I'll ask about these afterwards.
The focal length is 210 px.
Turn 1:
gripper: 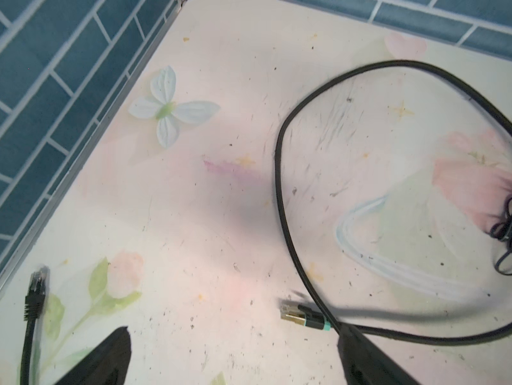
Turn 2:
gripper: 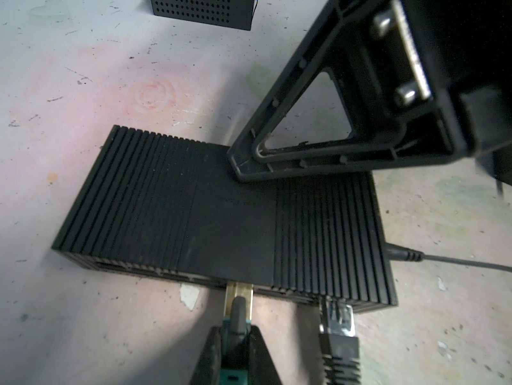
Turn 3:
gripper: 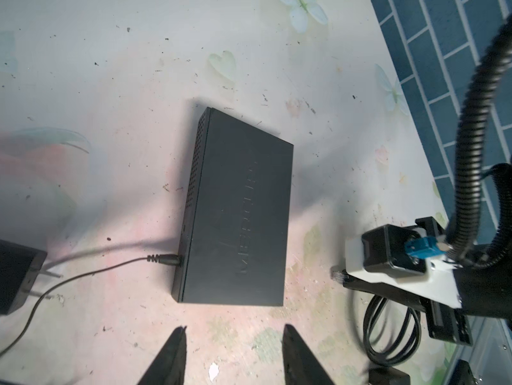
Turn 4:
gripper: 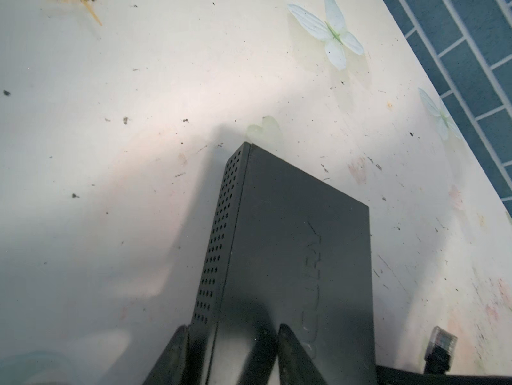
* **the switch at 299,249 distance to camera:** 11.5 cm
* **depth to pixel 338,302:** 11.9 cm
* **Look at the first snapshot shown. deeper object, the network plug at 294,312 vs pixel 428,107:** pixel 428,107
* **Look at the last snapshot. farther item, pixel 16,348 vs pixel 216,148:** pixel 216,148
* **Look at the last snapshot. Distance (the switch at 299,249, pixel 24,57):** 16.3 cm
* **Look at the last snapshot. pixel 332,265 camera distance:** 12.6 cm
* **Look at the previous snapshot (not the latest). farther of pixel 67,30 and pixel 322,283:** pixel 322,283
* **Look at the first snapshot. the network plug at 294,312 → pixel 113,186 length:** 24.1 cm
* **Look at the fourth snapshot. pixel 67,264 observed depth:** 8.1 cm
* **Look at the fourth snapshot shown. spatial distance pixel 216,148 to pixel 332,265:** 9.6 cm
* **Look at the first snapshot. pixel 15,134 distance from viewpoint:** 22.9 cm
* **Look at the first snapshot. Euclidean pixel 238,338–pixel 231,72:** 30.2 cm
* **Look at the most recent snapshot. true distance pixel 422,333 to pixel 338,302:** 13.8 cm
